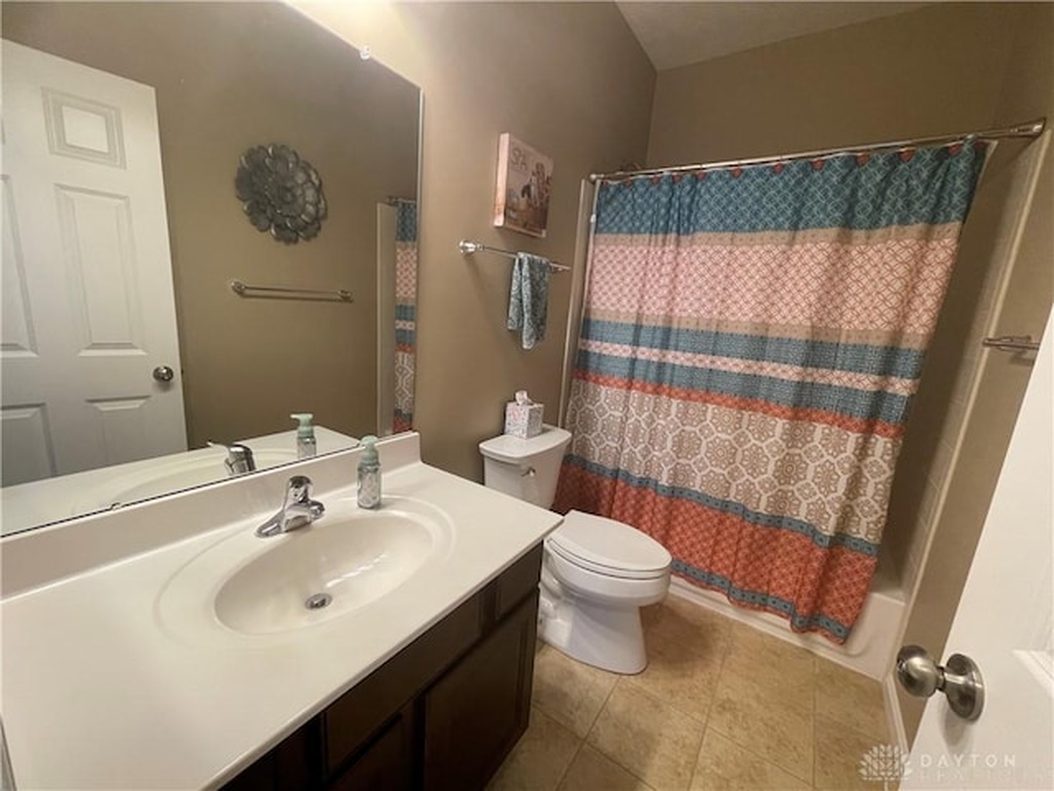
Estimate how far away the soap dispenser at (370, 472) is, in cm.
101.7
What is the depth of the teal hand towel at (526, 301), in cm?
157.1
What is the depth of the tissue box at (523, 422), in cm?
166.7
